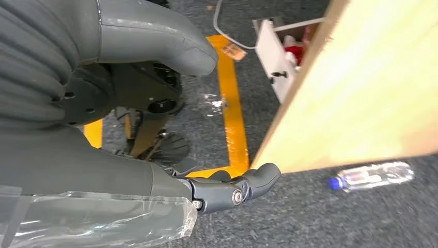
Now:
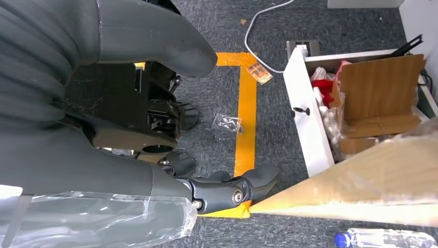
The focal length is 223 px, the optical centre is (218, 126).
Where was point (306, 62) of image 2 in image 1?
[275, 32]
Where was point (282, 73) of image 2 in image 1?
[254, 48]
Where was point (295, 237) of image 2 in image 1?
[294, 190]
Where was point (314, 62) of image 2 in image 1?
[282, 31]
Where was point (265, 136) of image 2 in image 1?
[249, 106]
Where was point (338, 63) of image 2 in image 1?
[302, 32]
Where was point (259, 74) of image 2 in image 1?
[233, 52]
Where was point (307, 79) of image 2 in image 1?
[279, 46]
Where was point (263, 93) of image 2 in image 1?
[241, 69]
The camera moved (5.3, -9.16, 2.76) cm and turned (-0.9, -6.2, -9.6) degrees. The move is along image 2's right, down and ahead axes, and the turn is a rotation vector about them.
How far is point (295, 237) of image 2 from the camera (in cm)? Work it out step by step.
Same point in image 1: (294, 190)
Lens distortion: small
Without the rotation = (294, 190) rotated by (0.9, 6.2, 9.6) degrees = (309, 203)
Parallax in y = 203 − 237 = -34 px
Pixels from centre = 203 − 126 = 77 px
Depth = (focal length × move down − pixels from centre × move ahead) ÷ parallax = (223 × (-9.16) − 77 × 2.76) ÷ (-34) = (-2042.68 − 212.52) ÷ (-34) = -2255.2 ÷ (-34) = 66.3 cm
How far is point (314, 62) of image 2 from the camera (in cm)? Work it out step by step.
Same point in image 1: (282, 31)
Lens distortion: small
Without the rotation = (282, 31) rotated by (0.9, 6.2, 9.6) degrees = (326, 37)
Parallax in y = 37 − 62 = -25 px
Pixels from centre = 37 − 126 = -89 px
Depth = (focal length × move down − pixels from centre × move ahead) ÷ parallax = (223 × (-9.16) − (-89) × 2.76) ÷ (-25) = (-2042.68 − (-245.64)) ÷ (-25) = -1797.04 ÷ (-25) = 71.9 cm
